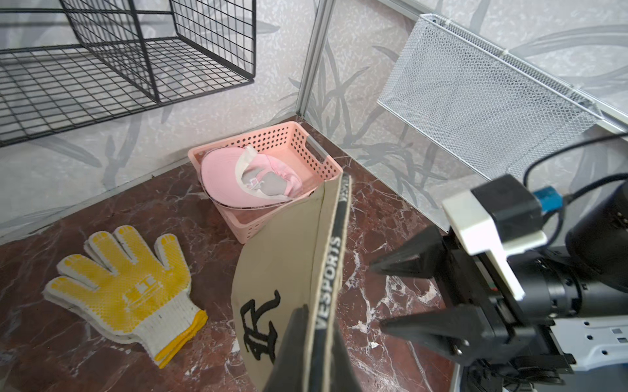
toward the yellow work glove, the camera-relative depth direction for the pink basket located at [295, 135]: closer
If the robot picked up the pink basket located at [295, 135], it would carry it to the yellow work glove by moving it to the left in the frame.
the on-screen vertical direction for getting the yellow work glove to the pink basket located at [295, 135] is up
